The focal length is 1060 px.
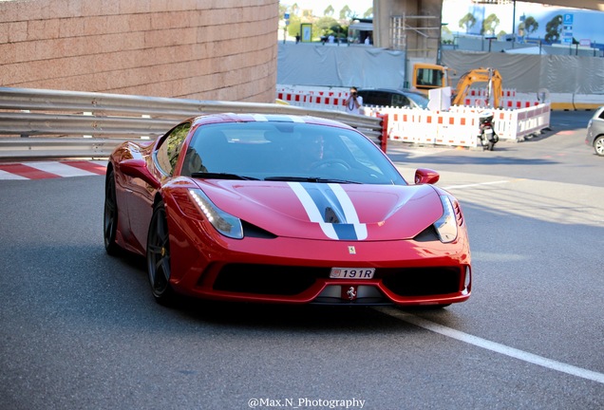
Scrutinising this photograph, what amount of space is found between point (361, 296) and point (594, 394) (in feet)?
4.63

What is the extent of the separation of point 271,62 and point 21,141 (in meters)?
15.6

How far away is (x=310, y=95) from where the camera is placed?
4034 cm

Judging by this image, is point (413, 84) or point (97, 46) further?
point (413, 84)

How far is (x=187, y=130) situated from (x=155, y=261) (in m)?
1.21

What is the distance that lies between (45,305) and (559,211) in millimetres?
8721

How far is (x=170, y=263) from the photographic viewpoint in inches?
234

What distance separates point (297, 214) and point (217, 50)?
20.1m

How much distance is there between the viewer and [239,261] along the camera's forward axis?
5.55 metres

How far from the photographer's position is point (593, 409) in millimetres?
4488

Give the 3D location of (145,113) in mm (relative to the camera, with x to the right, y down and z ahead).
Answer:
(-2545, -1493, 17328)

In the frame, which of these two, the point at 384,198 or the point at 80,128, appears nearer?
the point at 384,198

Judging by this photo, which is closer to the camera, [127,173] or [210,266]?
[210,266]

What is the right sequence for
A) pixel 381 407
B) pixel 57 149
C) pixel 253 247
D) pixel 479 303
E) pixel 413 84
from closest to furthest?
1. pixel 381 407
2. pixel 253 247
3. pixel 479 303
4. pixel 57 149
5. pixel 413 84

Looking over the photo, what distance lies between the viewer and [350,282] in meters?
5.61

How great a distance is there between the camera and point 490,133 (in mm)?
28719

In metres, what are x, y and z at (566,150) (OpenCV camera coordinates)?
(7.25, -1.50, 29.16)

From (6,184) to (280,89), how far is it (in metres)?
32.5

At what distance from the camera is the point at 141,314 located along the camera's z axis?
5.93 metres

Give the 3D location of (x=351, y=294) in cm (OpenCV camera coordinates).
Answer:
(27, 48, 566)

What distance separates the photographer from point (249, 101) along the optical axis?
2758cm

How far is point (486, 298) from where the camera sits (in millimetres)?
6992

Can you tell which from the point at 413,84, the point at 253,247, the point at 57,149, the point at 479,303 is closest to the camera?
the point at 253,247
